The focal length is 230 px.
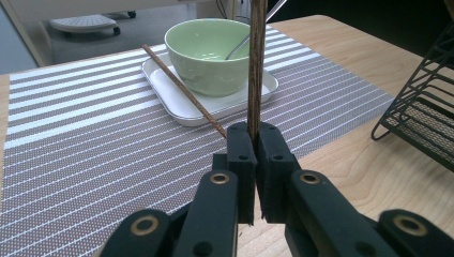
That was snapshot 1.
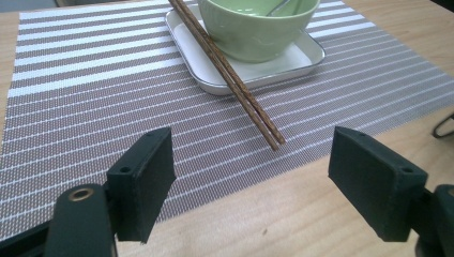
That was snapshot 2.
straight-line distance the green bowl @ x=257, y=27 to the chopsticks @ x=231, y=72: 0.044 meters.
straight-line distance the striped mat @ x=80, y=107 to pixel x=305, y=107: 0.206 meters.
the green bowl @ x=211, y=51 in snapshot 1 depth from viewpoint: 0.331 meters.
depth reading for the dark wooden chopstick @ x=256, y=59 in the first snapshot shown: 0.092 meters.
